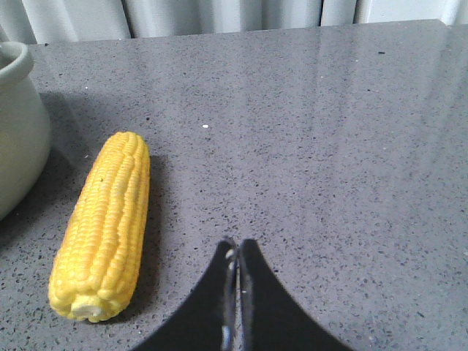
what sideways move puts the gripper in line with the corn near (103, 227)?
0.081 m to the left.
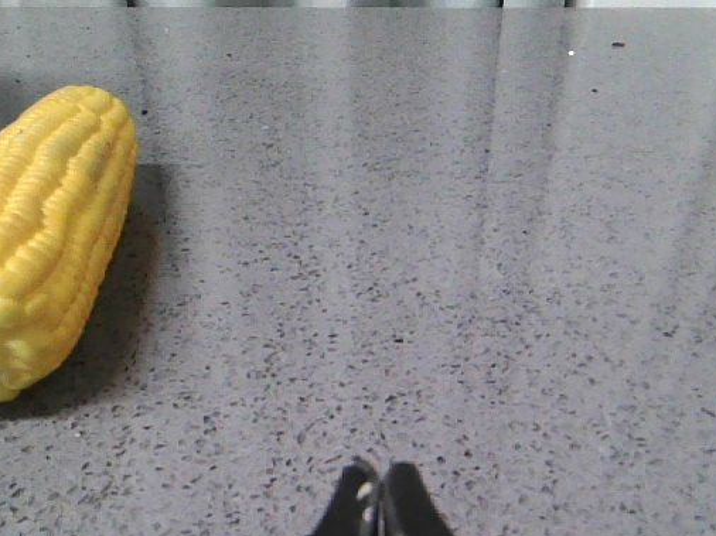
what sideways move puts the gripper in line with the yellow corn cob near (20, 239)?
0.090 m to the left.
